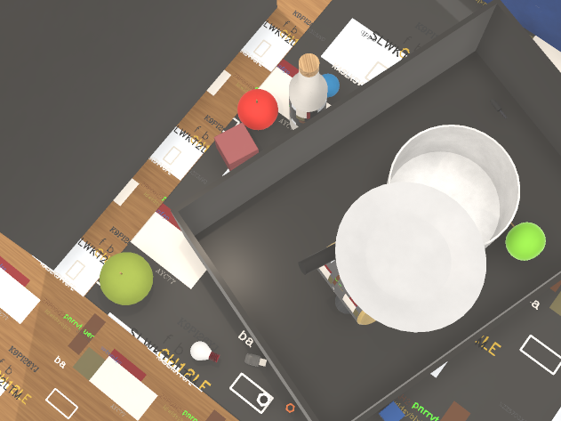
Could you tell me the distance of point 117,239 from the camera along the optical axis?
81.27 inches

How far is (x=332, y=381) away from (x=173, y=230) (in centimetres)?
35.5

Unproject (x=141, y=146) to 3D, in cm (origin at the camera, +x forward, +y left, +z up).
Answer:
(202.5, 32.1, 14.8)

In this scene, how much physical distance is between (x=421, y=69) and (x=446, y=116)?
4.35 inches

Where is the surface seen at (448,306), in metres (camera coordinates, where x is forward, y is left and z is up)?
(1.254, -0.242, -0.138)

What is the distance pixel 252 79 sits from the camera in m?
2.16

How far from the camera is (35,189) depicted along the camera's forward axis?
1690mm

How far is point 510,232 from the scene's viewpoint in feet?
4.51

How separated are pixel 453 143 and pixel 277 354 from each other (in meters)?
0.44

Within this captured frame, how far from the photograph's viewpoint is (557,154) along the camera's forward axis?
1452 mm

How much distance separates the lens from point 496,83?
4.878ft

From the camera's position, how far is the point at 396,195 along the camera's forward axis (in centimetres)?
129.8

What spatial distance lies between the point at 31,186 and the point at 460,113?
32.02 inches

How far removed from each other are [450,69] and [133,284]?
645 millimetres

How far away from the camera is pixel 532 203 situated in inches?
56.34

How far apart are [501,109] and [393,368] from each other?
475 millimetres

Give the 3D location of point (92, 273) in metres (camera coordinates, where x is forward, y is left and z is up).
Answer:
(2.044, 0.441, -0.148)

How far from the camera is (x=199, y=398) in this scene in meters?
1.97
